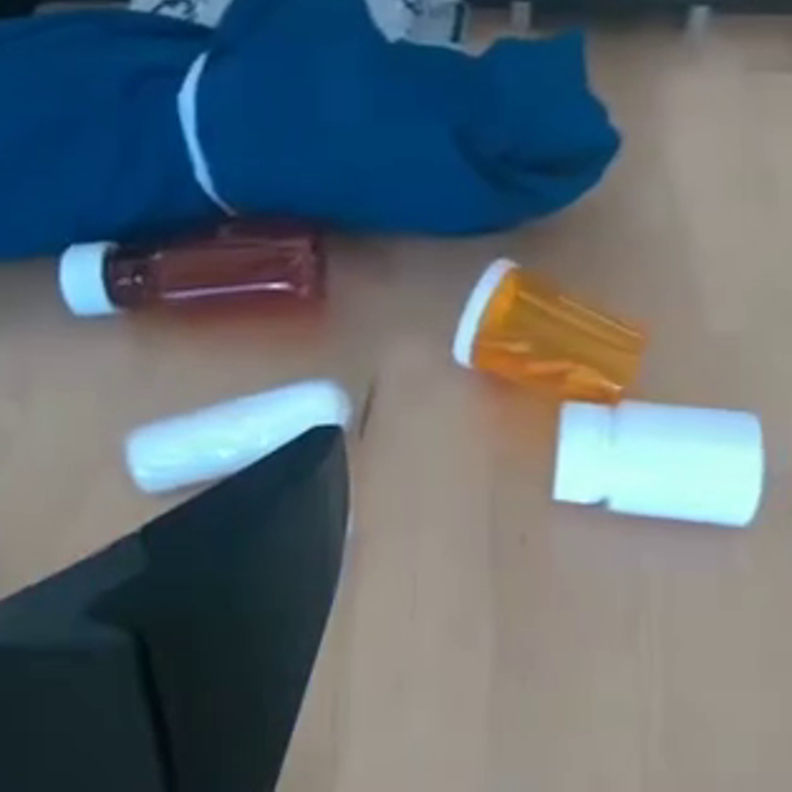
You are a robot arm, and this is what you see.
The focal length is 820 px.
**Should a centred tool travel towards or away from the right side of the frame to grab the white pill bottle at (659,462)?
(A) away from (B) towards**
B

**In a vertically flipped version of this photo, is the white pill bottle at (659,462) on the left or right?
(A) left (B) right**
B

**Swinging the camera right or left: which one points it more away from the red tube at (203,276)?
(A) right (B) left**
A

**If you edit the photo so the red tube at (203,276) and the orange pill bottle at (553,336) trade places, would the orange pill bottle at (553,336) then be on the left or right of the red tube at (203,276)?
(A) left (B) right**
A

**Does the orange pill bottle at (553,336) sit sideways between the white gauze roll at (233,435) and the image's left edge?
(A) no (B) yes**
A

